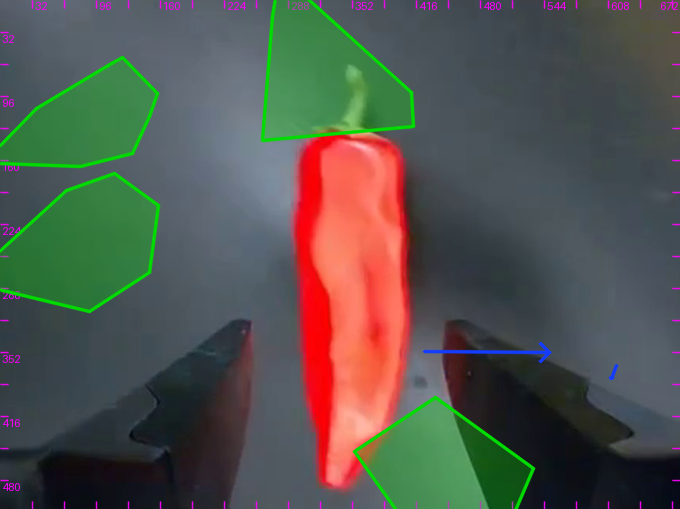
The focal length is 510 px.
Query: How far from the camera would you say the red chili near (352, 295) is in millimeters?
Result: The scene depth at the red chili near (352, 295) is 169 mm.
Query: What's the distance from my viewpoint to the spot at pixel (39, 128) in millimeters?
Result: The distance from the camera to the spot at pixel (39, 128) is 216 mm.
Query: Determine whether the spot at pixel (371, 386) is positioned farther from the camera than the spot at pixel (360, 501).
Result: no
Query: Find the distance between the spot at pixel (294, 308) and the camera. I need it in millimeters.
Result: The estimated depth of the spot at pixel (294, 308) from the camera is 204 mm.
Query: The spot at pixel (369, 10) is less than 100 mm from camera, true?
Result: no
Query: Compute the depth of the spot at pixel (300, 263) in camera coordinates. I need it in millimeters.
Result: The range from the camera to the spot at pixel (300, 263) is 178 mm.
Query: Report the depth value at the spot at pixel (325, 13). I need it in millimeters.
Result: From the lens, the spot at pixel (325, 13) is about 194 mm away.
